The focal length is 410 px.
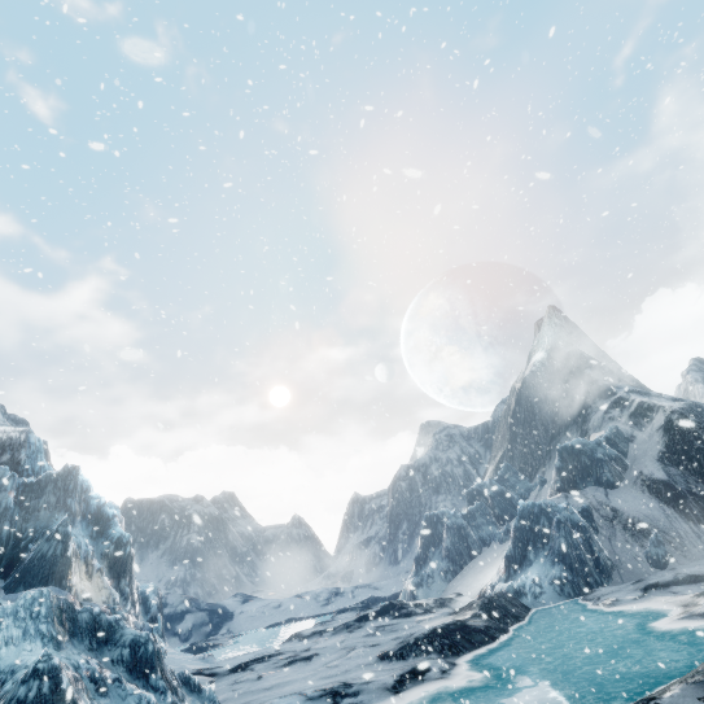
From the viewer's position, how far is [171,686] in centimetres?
1561

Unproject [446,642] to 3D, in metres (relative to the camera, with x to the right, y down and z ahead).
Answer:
(4.08, 12.56, 18.96)

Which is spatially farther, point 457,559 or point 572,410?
point 572,410

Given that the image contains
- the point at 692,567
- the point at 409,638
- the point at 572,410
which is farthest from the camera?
the point at 572,410

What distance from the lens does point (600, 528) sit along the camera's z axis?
31.8m

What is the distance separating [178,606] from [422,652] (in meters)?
52.0

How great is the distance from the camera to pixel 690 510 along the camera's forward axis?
29892 mm

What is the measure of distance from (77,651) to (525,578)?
1002 inches

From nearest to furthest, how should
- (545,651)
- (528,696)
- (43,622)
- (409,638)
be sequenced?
1. (528,696)
2. (43,622)
3. (545,651)
4. (409,638)

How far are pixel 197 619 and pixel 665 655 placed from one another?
57.2 m

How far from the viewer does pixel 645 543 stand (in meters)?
29.0

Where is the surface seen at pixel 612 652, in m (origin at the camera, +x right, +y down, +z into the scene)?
(9.02, 10.39, 15.32)

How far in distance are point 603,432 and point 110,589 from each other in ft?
146

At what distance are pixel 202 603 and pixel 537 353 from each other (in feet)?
202

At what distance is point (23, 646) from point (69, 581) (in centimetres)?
1462

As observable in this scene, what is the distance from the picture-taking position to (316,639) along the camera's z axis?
28.7 meters

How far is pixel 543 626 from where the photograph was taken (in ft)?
72.2

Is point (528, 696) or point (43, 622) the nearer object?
point (528, 696)

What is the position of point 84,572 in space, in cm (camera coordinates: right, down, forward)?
(-1766, 1446, 2779)

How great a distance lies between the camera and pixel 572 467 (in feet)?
124

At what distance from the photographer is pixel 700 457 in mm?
32212

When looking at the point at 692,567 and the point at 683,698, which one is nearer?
the point at 683,698

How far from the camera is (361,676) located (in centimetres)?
1745
